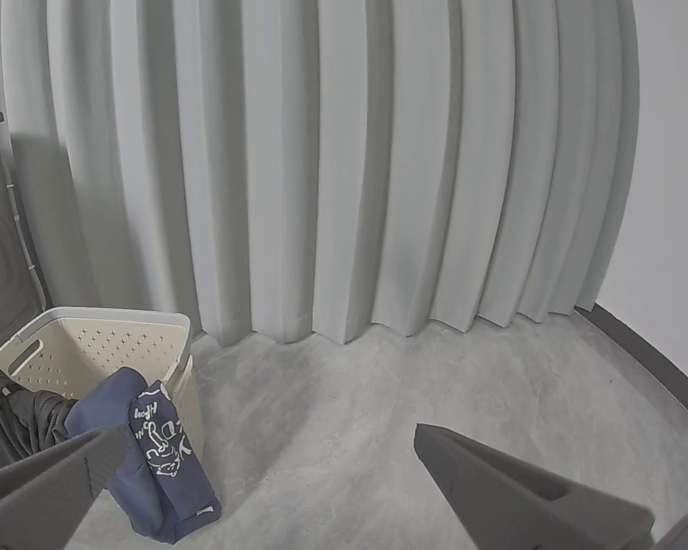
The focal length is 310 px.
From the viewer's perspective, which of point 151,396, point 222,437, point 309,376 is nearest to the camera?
point 151,396

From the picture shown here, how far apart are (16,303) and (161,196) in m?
0.52

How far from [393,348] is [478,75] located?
3.016 feet

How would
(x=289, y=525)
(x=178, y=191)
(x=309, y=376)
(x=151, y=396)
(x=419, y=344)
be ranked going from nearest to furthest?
(x=151, y=396) < (x=289, y=525) < (x=178, y=191) < (x=309, y=376) < (x=419, y=344)

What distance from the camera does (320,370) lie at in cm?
95.0

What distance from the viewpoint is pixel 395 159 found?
92.3 cm

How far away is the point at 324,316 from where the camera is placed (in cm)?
105.1

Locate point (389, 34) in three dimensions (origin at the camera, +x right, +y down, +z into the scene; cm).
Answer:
(16.3, -67.4, 75.7)

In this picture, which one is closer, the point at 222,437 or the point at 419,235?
the point at 222,437

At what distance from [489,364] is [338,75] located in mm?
1018

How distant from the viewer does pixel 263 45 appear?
671 mm

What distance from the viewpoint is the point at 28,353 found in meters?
0.41

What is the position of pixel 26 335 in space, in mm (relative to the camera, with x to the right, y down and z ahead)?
(-627, 129, 406)

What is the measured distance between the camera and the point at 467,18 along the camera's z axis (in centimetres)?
76.7

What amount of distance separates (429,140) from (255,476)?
3.209 ft

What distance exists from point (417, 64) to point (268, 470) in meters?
1.11

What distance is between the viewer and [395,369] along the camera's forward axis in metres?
0.99

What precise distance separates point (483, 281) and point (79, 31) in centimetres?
147.9

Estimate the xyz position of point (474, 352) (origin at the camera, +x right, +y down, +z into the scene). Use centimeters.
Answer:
(47.6, 27.3, 110.1)

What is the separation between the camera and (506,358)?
1.07 metres

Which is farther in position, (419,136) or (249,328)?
(249,328)

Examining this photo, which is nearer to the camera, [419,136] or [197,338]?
[419,136]

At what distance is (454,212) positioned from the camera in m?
1.03
